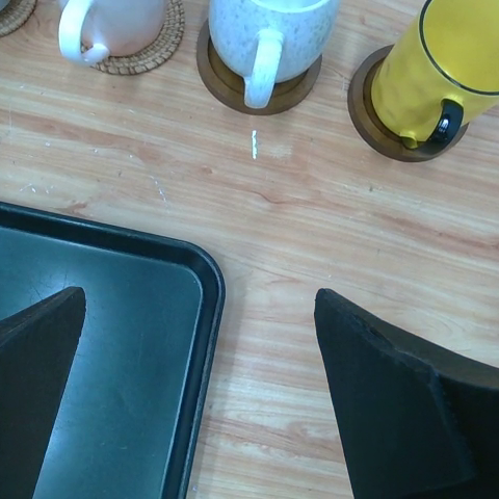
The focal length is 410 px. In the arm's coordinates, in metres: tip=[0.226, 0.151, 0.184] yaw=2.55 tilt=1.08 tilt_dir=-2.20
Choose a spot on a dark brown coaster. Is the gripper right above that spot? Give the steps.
Dark brown coaster: pixel (374, 132)
Going straight down, the gripper lands at: (189, 317)
Offset right in the image ≈ 0.155 m
Offset up in the image ≈ 0.156 m
Image right, in the arm's axes = (cos(yaw), sin(yaw)) = (cos(2.55), sin(2.55)) = (-0.830, 0.558)
Image up, in the arm's axes = (-sin(yaw), cos(yaw)) = (-0.558, -0.830)
Move = offset right * image right + offset up * image up = 0.155 * (-0.830, 0.558) + 0.156 * (-0.558, -0.830) = (-0.216, -0.043) m
Target = tip + move = (0.226, 0.151) + (-0.216, -0.043) = (0.010, 0.108) m
Length of the move = sqrt((-0.216)^2 + (-0.043)^2) = 0.220 m
Lined up (within 0.02 m)? 0.220 >= 0.02, so no
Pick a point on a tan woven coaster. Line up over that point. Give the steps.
Tan woven coaster: pixel (14, 21)
Going straight down, the gripper lands at: (189, 317)
Offset right in the image ≈ -0.155 m
Offset up in the image ≈ 0.248 m
Image right, in the arm's axes = (cos(yaw), sin(yaw)) = (cos(2.55), sin(2.55)) = (-0.830, 0.558)
Image up, in the arm's axes = (-sin(yaw), cos(yaw)) = (-0.558, -0.830)
Move = offset right * image right + offset up * image up = -0.155 * (-0.830, 0.558) + 0.248 * (-0.558, -0.830) = (-0.010, -0.292) m
Target = tip + move = (0.226, 0.151) + (-0.010, -0.292) = (0.216, -0.141) m
Length of the move = sqrt((-0.010)^2 + (-0.292)^2) = 0.292 m
Lined up before the move (within 0.02 m)? 0.292 >= 0.02, so no
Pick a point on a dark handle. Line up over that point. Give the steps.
Dark handle: pixel (448, 127)
Going straight down, the gripper lands at: (189, 317)
Offset right in the image ≈ 0.169 m
Offset up in the image ≈ 0.123 m
Image right, in the arm's axes = (cos(yaw), sin(yaw)) = (cos(2.55), sin(2.55)) = (-0.830, 0.558)
Image up, in the arm's axes = (-sin(yaw), cos(yaw)) = (-0.558, -0.830)
Move = offset right * image right + offset up * image up = 0.169 * (-0.830, 0.558) + 0.123 * (-0.558, -0.830) = (-0.209, -0.008) m
Target = tip + move = (0.226, 0.151) + (-0.209, -0.008) = (0.017, 0.143) m
Length of the move = sqrt((-0.209)^2 + (-0.008)^2) = 0.209 m
Lined up before the move (within 0.02 m)? 0.209 >= 0.02, so no
